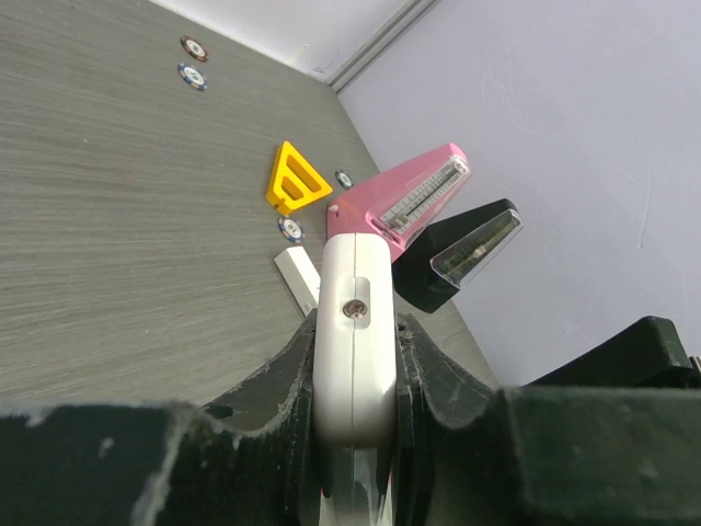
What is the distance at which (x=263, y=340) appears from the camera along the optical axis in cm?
45.5

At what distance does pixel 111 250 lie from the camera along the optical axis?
0.39 m

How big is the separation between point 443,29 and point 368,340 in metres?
0.94

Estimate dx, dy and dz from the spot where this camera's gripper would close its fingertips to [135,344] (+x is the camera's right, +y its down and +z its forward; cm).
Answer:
(-16.3, 4.2, 20.7)

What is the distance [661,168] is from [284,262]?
23.53 inches

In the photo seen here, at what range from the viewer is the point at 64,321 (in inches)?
12.90

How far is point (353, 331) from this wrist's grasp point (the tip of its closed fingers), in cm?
5.2

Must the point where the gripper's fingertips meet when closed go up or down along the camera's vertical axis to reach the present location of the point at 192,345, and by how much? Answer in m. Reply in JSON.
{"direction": "down", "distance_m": 0.049}

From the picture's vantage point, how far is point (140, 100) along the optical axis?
509 mm

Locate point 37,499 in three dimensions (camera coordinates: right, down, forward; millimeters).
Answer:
(-20, 15, 31)

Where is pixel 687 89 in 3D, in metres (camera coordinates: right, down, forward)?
(0.508, -0.262, 0.682)

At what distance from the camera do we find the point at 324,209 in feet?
2.22

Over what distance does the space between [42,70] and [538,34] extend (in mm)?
735

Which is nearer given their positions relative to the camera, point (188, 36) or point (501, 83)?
point (188, 36)

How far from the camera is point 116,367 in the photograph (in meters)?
0.34

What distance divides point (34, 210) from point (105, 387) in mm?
142

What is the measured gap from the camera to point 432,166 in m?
0.59

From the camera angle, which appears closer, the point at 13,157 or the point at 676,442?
the point at 676,442

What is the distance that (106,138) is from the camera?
44.5 cm

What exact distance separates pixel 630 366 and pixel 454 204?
0.74m

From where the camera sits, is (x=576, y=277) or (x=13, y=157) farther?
(x=576, y=277)

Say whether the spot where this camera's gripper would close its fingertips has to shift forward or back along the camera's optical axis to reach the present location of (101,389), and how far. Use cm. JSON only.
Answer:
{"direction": "forward", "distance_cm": 17.2}

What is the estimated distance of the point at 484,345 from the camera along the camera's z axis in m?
0.86

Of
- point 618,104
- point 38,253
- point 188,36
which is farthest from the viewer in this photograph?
point 618,104

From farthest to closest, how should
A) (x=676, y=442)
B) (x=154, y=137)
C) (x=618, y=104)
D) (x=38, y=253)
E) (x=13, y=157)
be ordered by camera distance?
(x=618, y=104) → (x=154, y=137) → (x=13, y=157) → (x=38, y=253) → (x=676, y=442)

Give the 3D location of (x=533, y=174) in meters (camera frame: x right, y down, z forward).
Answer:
(0.319, -0.153, 0.804)

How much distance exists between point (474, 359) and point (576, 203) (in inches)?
12.34
